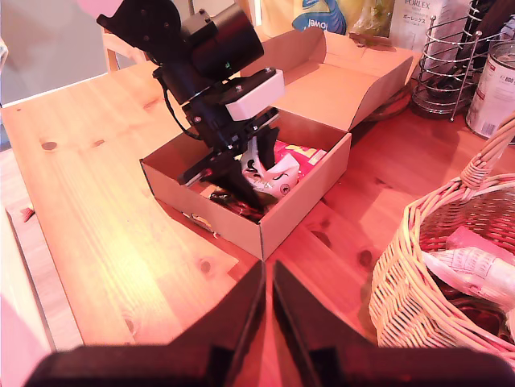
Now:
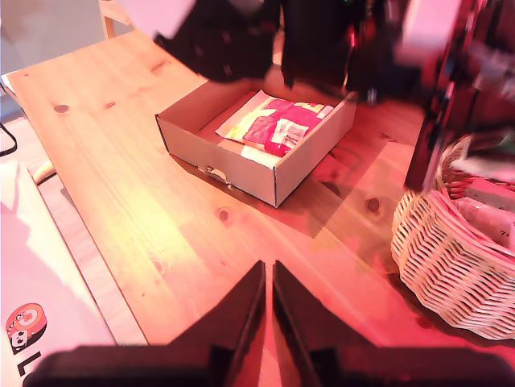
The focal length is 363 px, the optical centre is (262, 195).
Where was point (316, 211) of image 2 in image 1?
[304, 264]
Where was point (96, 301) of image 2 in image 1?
hidden
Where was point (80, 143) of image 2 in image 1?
[64, 183]
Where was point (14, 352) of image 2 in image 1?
out of view
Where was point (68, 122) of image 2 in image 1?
[55, 160]
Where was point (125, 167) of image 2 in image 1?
[107, 210]
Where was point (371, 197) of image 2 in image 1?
[363, 249]
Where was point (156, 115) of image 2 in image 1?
[141, 160]
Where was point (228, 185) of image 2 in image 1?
[213, 233]
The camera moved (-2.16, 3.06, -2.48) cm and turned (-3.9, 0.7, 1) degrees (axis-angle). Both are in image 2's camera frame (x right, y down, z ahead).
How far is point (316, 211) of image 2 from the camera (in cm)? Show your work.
Same point in image 1: (304, 264)
Lens distortion: small
With the camera's turn undone = (304, 264) rotated by (3.9, -0.7, -1) degrees = (300, 238)
Shift in y = 238 − 211 = 27 px
Pixels from centre = 238 − 195 = 43 px
Depth = (focal length × move down − pixels from centre × move ahead) ÷ shift = (363 × 3.06 − 43 × (-2.48)) ÷ 27 = (1110.78 − (-106.64)) ÷ 27 = 1217.42 ÷ 27 = 45.1 cm
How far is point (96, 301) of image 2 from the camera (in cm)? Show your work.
Same point in image 1: hidden, so can't triangulate
Depth ≈ 38.2 cm
